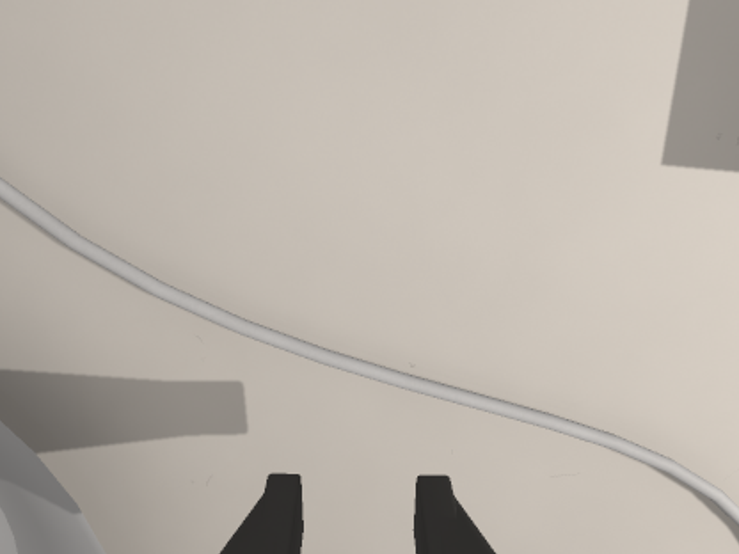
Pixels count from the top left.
Q1. what is the distance from camera to the point at (157, 530) minus the distance to the point at (169, 141)
[meters]
A1. The distance from the camera to the point at (157, 530) exceeds that to the point at (169, 141) by 0.053 meters.

Q2. What's the camera depth reading for the point at (556, 499), in meters?
A2. The z-distance from the camera to the point at (556, 499) is 0.168 meters.

Q3. Which of these two is further from the camera: the point at (553, 80), the point at (166, 377)?
A3. Of the point at (553, 80) and the point at (166, 377), the camera is farther from the point at (166, 377).

Q4. From this vantage point, how far off is the point at (532, 183), in meters?
A4. Relative to the camera, the point at (532, 183) sits at a depth of 0.127 meters.

Q5. Need depth of the point at (393, 258) from the camera. [meters]
A5. The scene depth at the point at (393, 258) is 0.136 meters.

Q6. How distant is the point at (166, 377) from the point at (532, 183), in meters?
A6. A string stretched from the point at (532, 183) to the point at (166, 377) would measure 0.120 meters.

Q7. What's the 3D distance the point at (157, 530) to the point at (169, 141), in meters?
A7. As the crow flies, the point at (157, 530) to the point at (169, 141) is 0.137 meters.

